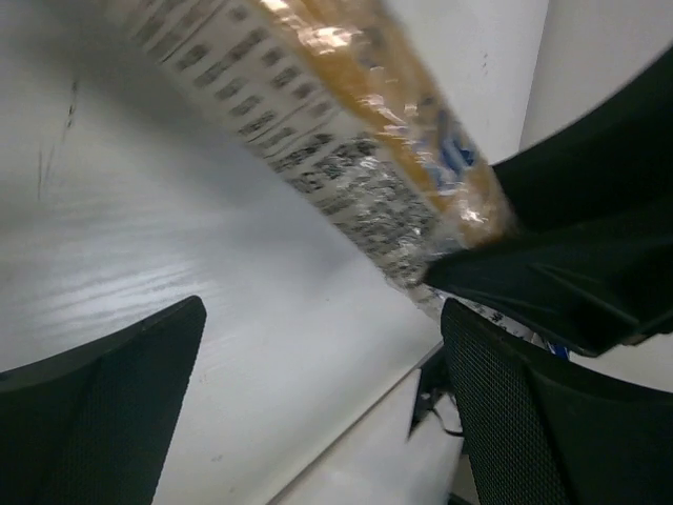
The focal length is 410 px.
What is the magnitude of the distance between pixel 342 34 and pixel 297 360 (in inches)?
10.40

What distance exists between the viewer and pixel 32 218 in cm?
15.2

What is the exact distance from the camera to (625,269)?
148mm

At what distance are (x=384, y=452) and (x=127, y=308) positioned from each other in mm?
443

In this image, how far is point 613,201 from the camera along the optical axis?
0.577ft

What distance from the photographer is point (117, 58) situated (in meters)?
0.163

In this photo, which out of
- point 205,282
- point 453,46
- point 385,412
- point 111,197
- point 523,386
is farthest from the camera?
point 385,412

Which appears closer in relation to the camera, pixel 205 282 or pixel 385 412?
pixel 205 282

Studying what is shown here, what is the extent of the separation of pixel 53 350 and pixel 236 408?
0.437 feet

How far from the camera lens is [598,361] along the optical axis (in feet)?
2.637

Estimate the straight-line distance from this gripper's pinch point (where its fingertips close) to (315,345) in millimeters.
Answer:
201

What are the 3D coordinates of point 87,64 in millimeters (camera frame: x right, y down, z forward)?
(-94, -73, 155)

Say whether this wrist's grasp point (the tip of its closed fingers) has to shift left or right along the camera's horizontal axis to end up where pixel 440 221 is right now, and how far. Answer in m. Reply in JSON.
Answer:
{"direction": "right", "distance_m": 0.040}

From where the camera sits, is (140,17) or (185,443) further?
(185,443)

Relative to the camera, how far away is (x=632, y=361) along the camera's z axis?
30.48 inches

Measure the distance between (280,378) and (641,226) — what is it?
0.248 meters

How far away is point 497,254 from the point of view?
0.469ft

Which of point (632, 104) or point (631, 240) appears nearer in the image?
point (631, 240)

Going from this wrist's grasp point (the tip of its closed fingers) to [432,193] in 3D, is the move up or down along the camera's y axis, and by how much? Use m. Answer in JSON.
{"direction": "up", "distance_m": 0.036}

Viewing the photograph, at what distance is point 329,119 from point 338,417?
1.179 ft

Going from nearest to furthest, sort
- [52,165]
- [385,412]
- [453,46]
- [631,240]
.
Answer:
[631,240]
[52,165]
[453,46]
[385,412]

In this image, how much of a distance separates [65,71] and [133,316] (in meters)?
0.107

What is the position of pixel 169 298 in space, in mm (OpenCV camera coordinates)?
(-85, 21, 211)

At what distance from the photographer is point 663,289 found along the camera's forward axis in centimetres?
14.5

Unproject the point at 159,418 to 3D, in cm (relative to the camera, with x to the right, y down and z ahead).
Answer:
(-4.8, 4.4, 11.1)

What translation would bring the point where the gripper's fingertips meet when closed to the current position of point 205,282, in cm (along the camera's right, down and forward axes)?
(-6.6, -0.2, 7.9)

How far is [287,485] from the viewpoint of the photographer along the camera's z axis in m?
0.358
